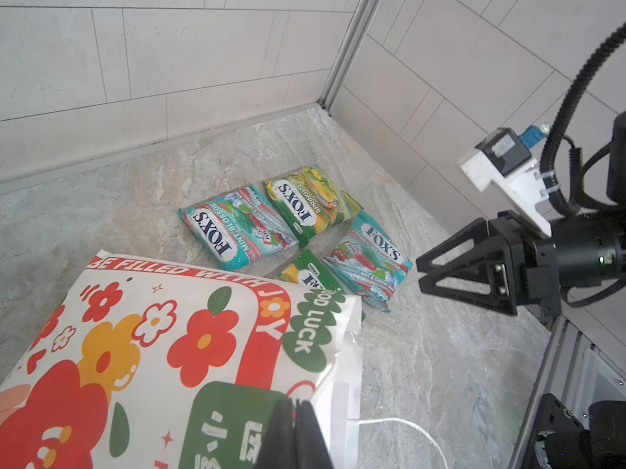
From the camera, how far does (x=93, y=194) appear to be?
43.0cm

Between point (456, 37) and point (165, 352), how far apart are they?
2.449 ft

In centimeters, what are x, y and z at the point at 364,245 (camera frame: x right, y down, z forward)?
(9.4, 2.2, 58.3)

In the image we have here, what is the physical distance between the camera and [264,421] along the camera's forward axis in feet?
0.408

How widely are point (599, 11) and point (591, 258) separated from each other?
470 mm

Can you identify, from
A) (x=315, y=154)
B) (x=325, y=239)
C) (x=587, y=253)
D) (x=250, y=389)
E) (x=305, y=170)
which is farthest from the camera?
(x=315, y=154)

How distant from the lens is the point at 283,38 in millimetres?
608

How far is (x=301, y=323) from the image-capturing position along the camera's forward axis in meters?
0.151

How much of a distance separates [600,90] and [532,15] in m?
0.164

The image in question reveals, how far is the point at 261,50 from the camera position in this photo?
59.0cm

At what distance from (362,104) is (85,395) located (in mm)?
826

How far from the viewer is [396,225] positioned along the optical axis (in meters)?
0.654

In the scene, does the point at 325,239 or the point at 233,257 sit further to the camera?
the point at 325,239

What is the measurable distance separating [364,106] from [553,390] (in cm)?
69.3

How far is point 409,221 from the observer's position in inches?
26.67

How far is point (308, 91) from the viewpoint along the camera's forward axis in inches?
31.32

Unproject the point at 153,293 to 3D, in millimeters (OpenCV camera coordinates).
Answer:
(-110, 38, 199)

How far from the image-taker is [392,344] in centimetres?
48.6

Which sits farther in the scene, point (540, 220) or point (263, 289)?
point (540, 220)

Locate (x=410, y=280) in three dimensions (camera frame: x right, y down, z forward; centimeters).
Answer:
(17.9, 8.3, 58.1)

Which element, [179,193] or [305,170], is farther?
[305,170]

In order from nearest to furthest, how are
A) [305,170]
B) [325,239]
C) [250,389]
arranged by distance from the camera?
[250,389]
[325,239]
[305,170]
